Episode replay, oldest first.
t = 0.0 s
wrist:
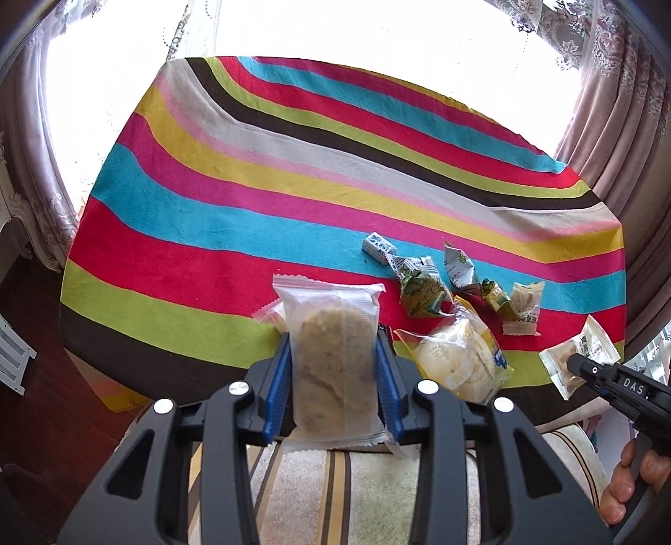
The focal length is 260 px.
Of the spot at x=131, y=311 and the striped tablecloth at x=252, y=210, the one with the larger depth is the striped tablecloth at x=252, y=210.
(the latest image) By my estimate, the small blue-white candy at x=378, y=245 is 10.5 inches from the camera.
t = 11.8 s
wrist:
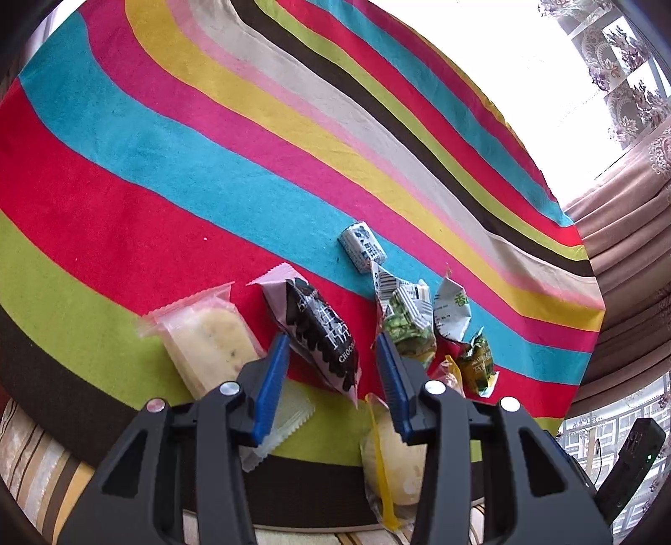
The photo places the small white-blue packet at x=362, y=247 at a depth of 7.0 inches.
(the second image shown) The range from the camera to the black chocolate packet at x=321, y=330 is 4.7 inches.
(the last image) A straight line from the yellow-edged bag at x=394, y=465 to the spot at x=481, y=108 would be 22.7 inches long.
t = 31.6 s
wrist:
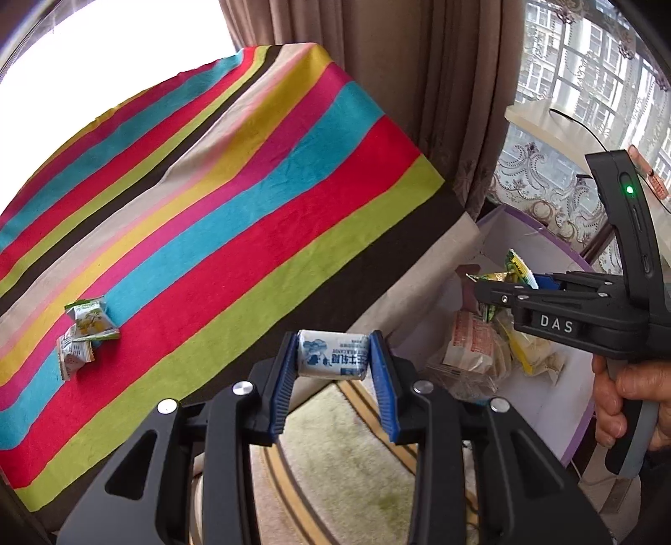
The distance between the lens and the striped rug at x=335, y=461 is 4.6 inches.
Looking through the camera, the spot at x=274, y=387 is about 3.1 inches away.
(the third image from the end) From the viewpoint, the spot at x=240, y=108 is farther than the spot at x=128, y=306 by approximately 6.7 inches.
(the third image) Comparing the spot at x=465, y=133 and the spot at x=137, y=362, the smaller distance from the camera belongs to the spot at x=137, y=362.
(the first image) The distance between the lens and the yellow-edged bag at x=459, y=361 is 6.3 inches.
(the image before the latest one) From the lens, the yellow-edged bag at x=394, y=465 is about 4.0 inches away.
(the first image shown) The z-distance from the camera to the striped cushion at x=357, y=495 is 4.3 inches.
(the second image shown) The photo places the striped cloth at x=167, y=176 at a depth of 5.2 inches.
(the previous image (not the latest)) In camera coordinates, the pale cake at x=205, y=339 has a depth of 3.7 inches.
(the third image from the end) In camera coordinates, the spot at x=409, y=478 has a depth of 5.0 inches.
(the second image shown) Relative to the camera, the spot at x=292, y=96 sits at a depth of 8.5 inches.
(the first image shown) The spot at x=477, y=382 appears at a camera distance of 6.3 inches.
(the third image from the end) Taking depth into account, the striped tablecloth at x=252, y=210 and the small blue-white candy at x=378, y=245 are 5.9 inches apart.
